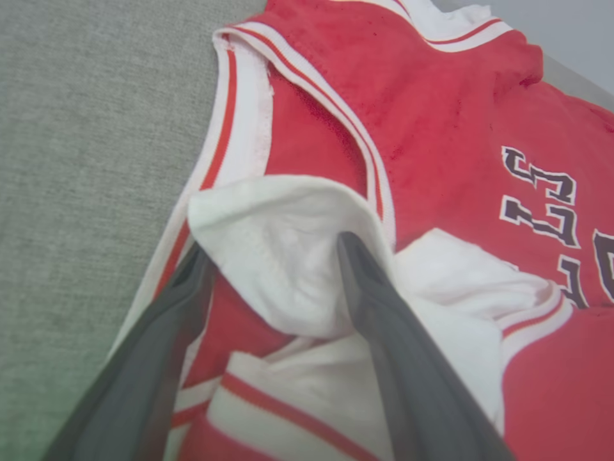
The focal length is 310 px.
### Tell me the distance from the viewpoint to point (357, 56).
Approximately 16.2 centimeters.

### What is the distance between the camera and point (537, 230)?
It's roughly 17.1 centimeters from the lens.

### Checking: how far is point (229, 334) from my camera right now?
Roughly 9.7 centimeters from the viewpoint.

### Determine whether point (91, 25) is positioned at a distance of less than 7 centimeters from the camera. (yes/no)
No.

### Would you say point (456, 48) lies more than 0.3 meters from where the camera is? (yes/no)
No.

